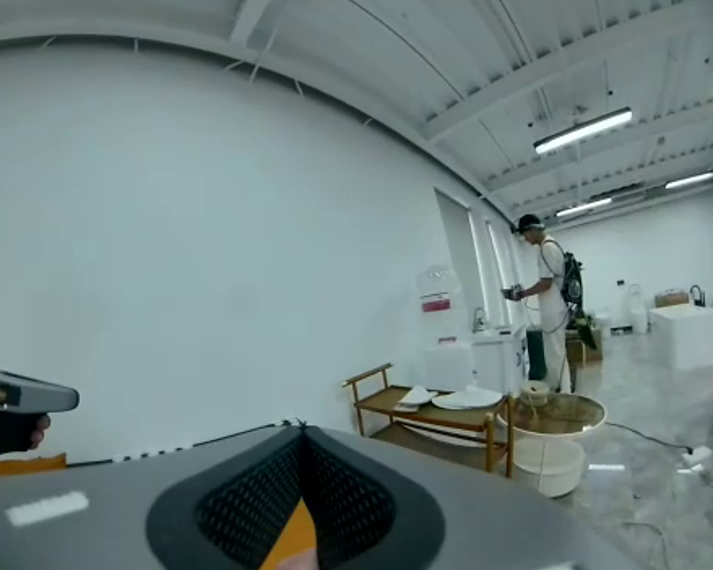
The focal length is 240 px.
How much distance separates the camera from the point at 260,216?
109.4cm

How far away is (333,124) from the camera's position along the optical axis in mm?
1665

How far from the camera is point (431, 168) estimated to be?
2683 millimetres

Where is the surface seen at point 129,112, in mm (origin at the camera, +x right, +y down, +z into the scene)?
(-985, -843, 717)

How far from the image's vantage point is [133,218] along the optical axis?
0.70 m

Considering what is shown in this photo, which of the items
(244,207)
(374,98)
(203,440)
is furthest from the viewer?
(374,98)

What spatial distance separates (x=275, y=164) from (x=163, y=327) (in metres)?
0.99

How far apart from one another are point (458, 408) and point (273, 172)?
1391 millimetres

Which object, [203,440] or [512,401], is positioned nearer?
[203,440]

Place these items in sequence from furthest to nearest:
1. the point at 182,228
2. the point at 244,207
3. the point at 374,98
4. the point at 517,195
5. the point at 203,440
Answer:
the point at 517,195
the point at 374,98
the point at 244,207
the point at 182,228
the point at 203,440

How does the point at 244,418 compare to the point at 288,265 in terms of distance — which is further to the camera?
the point at 288,265

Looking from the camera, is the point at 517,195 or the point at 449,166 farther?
the point at 517,195

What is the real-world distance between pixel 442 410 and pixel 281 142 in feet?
5.16

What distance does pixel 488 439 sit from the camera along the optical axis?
2.236 feet

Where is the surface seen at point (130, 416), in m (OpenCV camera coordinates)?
(-0.760, 0.446, 0.548)

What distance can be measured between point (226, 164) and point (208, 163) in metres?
0.09

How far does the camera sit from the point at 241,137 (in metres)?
1.11

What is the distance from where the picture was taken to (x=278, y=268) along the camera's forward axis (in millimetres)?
1102

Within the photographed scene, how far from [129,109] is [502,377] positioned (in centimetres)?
291.8

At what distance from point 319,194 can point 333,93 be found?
89.5cm

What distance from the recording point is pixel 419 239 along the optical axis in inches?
81.73

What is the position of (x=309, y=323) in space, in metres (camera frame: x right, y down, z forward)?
(-0.224, 0.187, 1.153)

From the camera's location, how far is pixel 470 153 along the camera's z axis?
2827 mm
